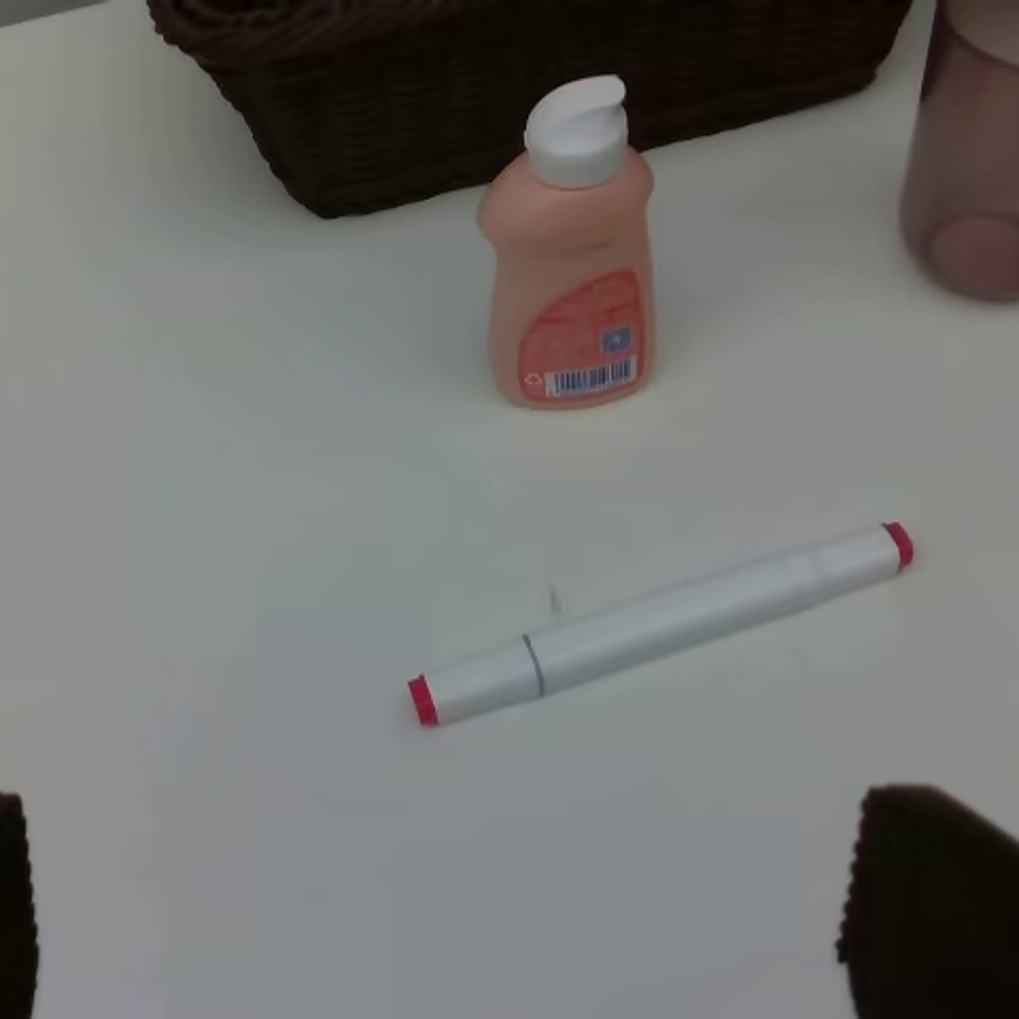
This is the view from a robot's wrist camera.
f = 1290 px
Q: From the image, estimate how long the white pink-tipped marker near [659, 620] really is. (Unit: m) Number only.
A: 0.157
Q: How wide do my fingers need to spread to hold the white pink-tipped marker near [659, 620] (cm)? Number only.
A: 1.7
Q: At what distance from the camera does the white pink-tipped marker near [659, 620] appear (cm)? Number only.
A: 38.3
